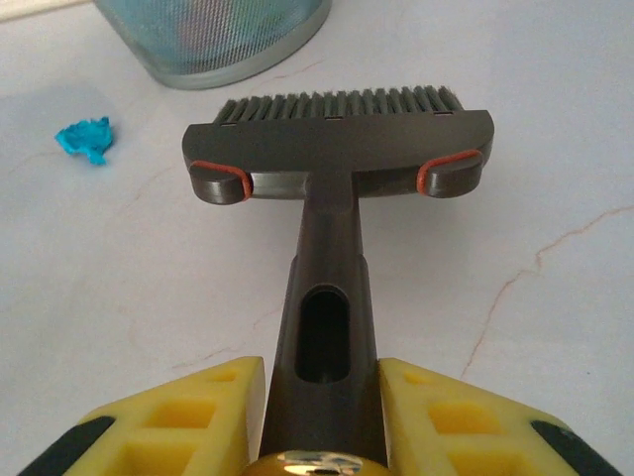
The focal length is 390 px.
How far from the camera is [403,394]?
7.3cm

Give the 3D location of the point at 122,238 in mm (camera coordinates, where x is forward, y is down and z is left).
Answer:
(292, 0, 145)

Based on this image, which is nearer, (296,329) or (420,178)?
(296,329)

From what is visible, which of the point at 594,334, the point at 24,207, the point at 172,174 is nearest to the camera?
the point at 594,334

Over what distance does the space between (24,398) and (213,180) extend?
20.7 cm

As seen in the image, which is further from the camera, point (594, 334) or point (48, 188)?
point (48, 188)

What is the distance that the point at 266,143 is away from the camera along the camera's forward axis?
16.6 cm

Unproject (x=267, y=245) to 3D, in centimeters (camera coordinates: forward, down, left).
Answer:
(25.6, 0.5, 3.1)

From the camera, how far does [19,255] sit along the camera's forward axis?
0.310 metres

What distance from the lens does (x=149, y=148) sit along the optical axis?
34.0cm

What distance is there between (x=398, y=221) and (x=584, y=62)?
181 mm

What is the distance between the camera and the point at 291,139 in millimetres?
166

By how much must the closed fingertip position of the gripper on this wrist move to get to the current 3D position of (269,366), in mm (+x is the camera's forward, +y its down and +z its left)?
(121, 37, 26)

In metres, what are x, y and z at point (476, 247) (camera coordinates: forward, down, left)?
(0.221, 0.005, -0.092)

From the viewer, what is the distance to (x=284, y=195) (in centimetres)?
16.0

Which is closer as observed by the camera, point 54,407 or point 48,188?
point 54,407

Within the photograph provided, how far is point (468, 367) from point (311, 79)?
0.258m

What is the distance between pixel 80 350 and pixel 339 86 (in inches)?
10.67

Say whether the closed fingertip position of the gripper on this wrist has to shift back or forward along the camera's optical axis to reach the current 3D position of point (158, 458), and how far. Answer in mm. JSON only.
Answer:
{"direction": "back", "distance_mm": 33}

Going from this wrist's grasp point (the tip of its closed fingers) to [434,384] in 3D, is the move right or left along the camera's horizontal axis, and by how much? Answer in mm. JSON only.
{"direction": "right", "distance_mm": 22}

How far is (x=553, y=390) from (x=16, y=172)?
46.1cm

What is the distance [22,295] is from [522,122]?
37.7cm

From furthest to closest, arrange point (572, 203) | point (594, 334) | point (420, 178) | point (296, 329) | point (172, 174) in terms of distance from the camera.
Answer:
point (172, 174)
point (572, 203)
point (594, 334)
point (420, 178)
point (296, 329)

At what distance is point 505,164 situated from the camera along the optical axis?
245 millimetres

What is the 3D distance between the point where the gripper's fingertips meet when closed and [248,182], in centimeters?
8.9

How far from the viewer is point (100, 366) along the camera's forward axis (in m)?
0.240

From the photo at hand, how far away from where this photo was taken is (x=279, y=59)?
1.159 feet
